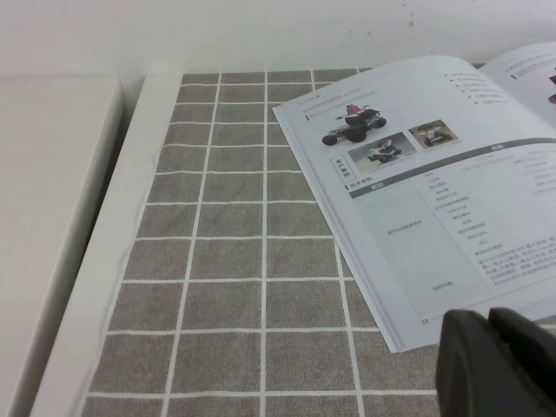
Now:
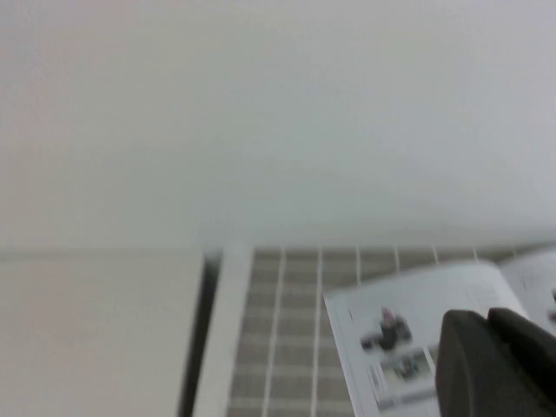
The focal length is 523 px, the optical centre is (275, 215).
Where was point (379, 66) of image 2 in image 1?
out of view
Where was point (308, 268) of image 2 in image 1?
[252, 88]
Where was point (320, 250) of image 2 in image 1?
[265, 71]
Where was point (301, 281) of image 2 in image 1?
[244, 98]
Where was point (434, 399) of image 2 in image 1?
[423, 173]
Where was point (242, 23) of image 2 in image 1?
out of view
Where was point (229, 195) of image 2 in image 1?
out of view
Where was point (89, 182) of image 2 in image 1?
out of view
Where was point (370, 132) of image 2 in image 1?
out of view
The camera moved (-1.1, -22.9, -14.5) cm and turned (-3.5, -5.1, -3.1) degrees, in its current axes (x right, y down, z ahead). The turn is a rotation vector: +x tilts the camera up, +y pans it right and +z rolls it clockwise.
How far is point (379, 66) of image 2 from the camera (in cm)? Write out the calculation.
Match in image 1: out of view, so can't triangulate
Estimated depth ≈ 48.6 cm
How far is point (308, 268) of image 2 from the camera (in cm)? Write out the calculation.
Match in image 1: (252, 88)
Lens distortion: small
Corrected for the turn = (252, 88) rotated by (3.5, 5.1, 3.1) degrees = (306, 54)
Disparity in y = 54 − 268 = -214 px
Pixels from centre = 54 − 215 = -161 px
Depth = (focal length × move down − pixels from centre × move ahead) / disparity = (523 × (-22.9) − (-161) × (-14.5)) / (-214) = (-11976.7 − 2334.5) / (-214) = -14311.2 / (-214) = 66.9 cm
